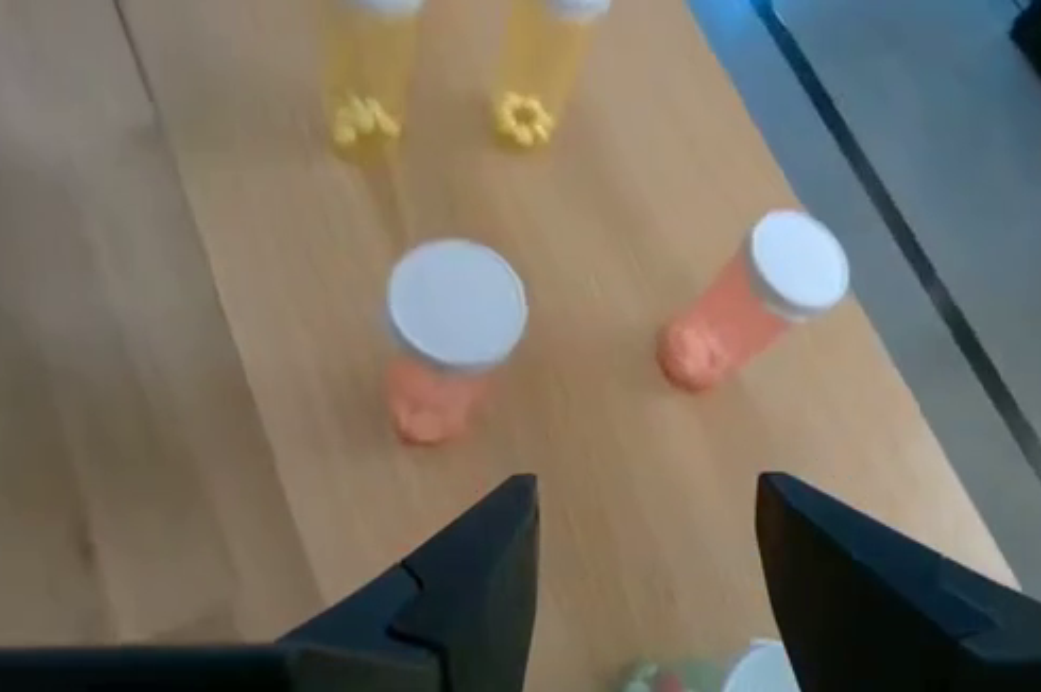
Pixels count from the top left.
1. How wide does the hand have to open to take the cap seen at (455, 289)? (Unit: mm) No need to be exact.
26
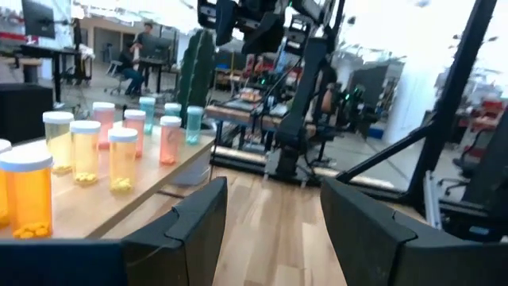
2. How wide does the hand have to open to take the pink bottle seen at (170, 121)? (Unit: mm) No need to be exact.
25
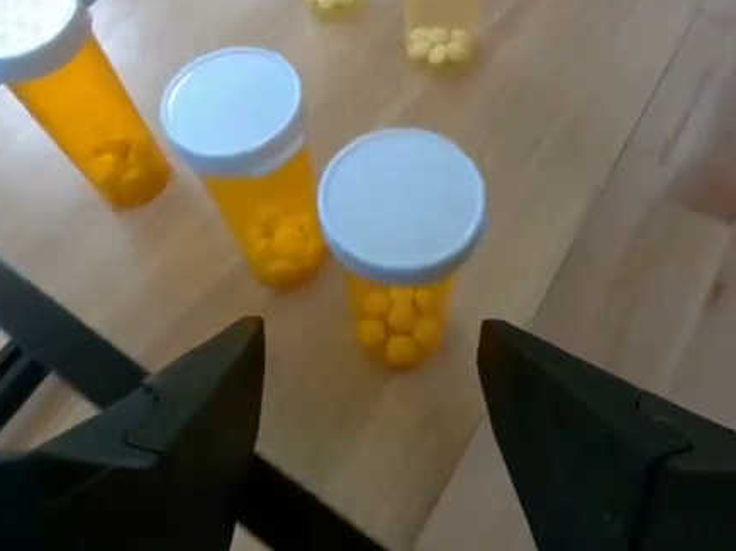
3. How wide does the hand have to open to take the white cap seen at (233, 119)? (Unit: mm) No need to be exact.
26
